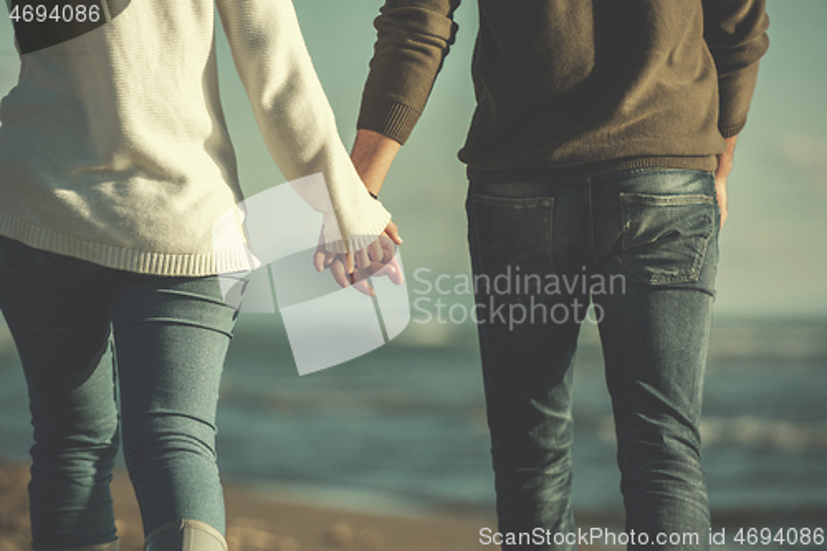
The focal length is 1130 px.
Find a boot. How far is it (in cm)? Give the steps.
Pixel: (186, 536)
Endpoints: (148, 536), (222, 536)
Size in the image = 222 − 148 = 74 px
Real size ≈ 10.5 cm
Distance from the camera = focal length × real size ÷ size in the image = 1130 × 10.5 ÷ 74 = 160.3 cm
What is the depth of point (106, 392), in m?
1.858
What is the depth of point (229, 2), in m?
1.759
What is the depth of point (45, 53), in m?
1.717
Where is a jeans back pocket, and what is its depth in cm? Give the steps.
Pixel: (665, 235)
Endpoints: (617, 262), (713, 210)
Size in the image = √((713 − 617)² + (262 − 210)²) = 109 px
Real size ≈ 17.6 cm
Distance from the camera = focal length × real size ÷ size in the image = 1130 × 17.6 ÷ 109 = 182.5 cm
